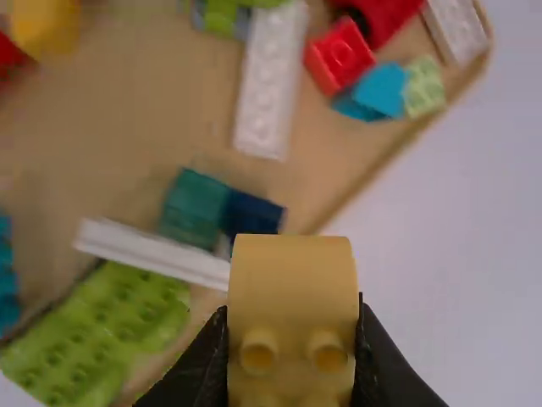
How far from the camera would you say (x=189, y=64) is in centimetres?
20.2

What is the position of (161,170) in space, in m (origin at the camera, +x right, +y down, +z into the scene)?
(-0.072, -0.022, 0.203)

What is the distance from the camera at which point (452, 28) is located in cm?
23.1

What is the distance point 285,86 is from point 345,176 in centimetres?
7.4

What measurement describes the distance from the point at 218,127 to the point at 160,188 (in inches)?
2.06

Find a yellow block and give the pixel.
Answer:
[293, 275]

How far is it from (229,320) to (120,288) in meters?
0.125

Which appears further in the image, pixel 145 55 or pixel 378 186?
pixel 378 186

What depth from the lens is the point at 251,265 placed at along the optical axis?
3.38 inches

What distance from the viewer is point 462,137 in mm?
256

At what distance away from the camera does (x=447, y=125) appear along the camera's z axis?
9.92 inches

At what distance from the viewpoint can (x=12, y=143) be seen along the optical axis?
183mm

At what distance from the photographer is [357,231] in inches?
9.46

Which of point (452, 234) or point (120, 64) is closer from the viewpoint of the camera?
point (120, 64)

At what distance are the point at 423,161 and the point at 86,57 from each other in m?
0.234

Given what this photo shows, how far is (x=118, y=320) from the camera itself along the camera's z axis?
0.180 m

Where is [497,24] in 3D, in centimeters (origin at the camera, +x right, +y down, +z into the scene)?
(17.1, -14.2, 25.6)

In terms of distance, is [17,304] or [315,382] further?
[17,304]
